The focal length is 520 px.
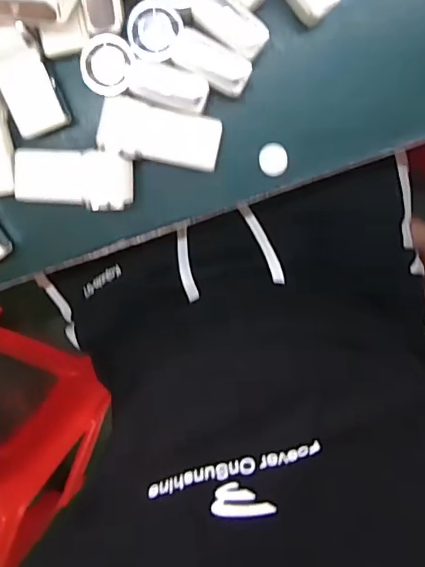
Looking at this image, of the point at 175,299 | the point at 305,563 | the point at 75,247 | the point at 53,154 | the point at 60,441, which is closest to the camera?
the point at 305,563

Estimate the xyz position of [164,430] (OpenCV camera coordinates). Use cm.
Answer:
(-3.5, 10.5, 39.2)

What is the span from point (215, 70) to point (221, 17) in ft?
0.120

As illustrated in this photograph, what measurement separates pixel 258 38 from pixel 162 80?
75 mm

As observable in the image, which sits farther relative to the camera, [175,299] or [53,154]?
[175,299]

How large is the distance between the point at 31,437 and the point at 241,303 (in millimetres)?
595

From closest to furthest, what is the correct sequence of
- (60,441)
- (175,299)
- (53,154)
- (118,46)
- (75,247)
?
1. (118,46)
2. (53,154)
3. (75,247)
4. (175,299)
5. (60,441)

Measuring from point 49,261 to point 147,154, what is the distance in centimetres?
14.4

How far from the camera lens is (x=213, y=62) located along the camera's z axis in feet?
1.212

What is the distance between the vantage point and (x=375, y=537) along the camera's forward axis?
0.285 meters

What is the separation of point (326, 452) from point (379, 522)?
0.041 meters

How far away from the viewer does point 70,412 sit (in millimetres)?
990

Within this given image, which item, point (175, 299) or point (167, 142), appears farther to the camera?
point (175, 299)

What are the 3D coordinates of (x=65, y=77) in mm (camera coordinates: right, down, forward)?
(-118, -164, 402)

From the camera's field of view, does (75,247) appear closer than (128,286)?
Yes

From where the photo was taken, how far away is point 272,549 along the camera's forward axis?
0.299m

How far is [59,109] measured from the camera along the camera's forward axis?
15.43 inches

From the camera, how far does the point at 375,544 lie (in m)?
0.284

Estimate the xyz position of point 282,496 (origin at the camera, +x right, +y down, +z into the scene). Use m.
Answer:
(0.038, 0.116, 0.303)

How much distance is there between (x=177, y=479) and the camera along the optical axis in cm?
31.0

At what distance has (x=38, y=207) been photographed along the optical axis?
1.479 feet

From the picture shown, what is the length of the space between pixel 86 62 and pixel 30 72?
4.9 cm

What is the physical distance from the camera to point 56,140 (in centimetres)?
41.2
